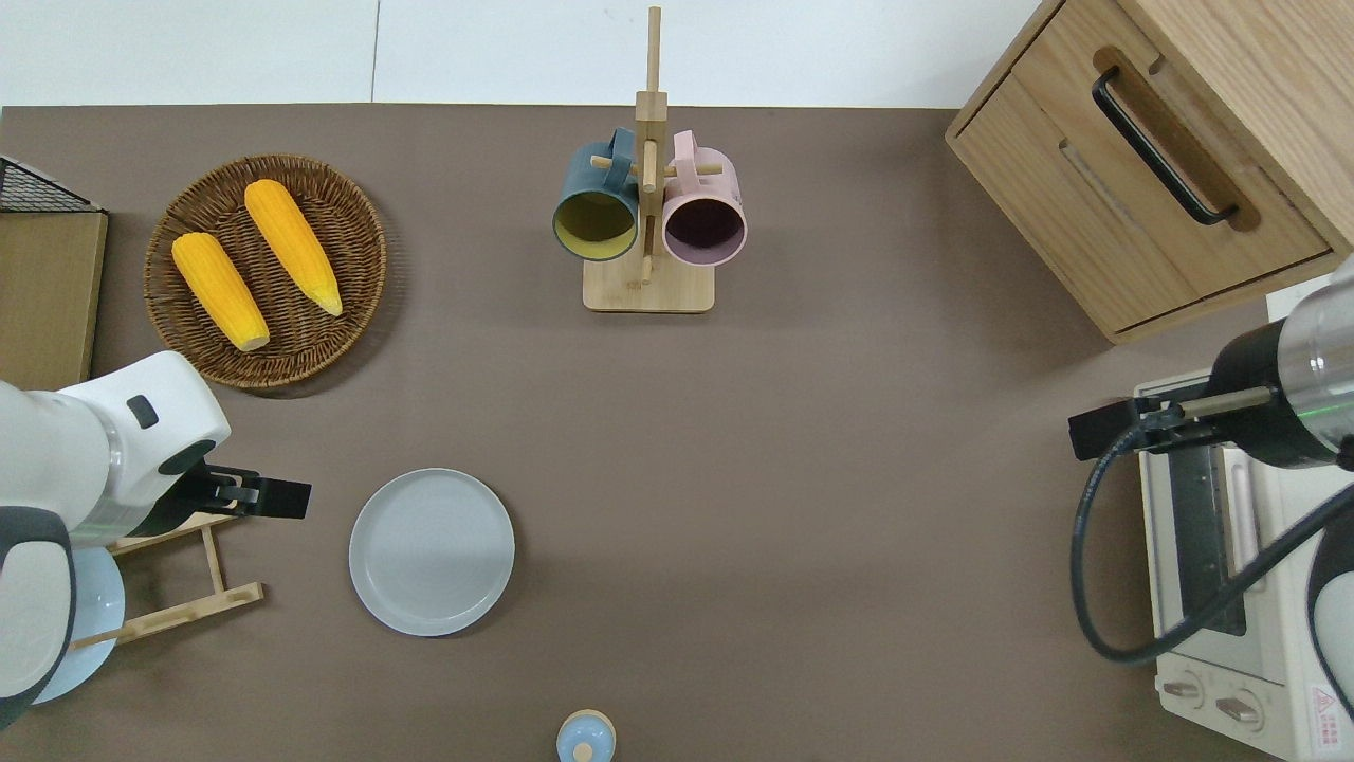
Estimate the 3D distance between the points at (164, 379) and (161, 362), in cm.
1.2
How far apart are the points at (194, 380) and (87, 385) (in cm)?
5.3
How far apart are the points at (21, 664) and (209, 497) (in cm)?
18.1
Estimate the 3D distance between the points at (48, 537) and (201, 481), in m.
0.15
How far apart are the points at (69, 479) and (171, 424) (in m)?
0.06
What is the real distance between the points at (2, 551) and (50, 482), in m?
0.05
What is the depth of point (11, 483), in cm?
34.3
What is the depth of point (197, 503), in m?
0.49
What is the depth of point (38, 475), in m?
0.36
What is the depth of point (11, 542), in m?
0.33
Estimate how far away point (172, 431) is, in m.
0.43
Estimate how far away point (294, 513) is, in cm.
55.3
